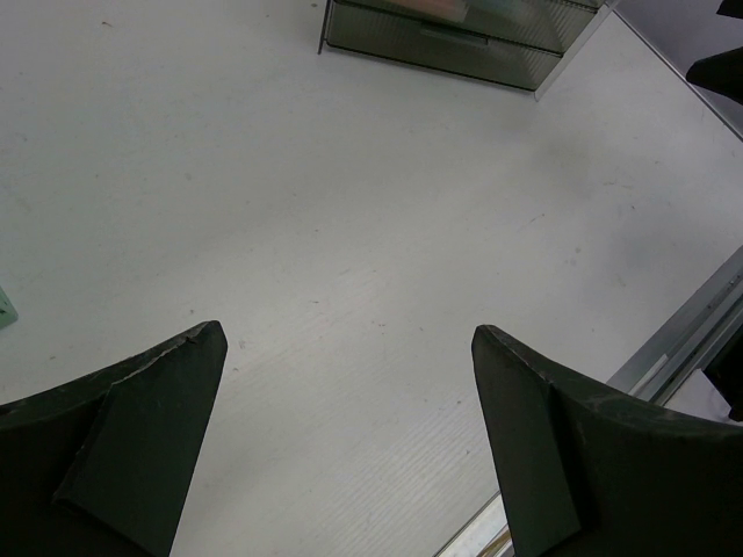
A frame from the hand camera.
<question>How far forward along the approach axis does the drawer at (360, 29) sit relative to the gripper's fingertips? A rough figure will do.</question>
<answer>39 cm</answer>
